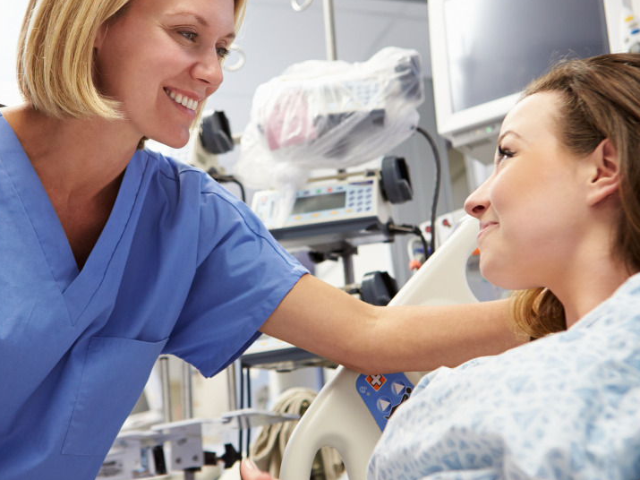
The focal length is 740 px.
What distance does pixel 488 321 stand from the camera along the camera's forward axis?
3.62ft

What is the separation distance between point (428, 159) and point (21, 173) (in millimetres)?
3604

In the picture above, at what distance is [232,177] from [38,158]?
3.65 feet

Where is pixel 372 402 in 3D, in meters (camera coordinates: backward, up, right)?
(-1.16, -0.25, 0.08)

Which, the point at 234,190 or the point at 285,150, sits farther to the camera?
the point at 234,190

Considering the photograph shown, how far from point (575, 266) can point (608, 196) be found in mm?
88

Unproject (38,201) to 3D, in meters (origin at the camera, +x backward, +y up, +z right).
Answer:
(-1.08, 0.06, -0.41)

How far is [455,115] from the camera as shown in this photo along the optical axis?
2408 mm

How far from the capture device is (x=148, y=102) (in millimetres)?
1157

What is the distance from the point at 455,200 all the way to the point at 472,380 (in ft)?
12.0

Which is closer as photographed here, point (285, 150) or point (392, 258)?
point (285, 150)

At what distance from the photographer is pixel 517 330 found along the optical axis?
1077mm

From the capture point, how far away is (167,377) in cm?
228

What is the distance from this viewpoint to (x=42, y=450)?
3.45 feet

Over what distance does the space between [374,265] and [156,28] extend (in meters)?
3.22

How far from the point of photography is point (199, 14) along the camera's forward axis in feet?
3.84

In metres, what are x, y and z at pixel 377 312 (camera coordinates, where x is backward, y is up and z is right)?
(-1.17, -0.11, 0.09)

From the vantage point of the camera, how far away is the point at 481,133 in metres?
2.36

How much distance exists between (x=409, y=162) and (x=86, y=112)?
3.42m

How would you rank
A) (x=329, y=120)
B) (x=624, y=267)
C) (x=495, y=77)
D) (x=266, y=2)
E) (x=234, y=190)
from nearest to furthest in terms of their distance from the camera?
(x=624, y=267) → (x=329, y=120) → (x=495, y=77) → (x=266, y=2) → (x=234, y=190)

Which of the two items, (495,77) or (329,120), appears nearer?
(329,120)

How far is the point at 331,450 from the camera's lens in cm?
231

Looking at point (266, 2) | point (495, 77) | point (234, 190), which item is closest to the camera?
point (495, 77)
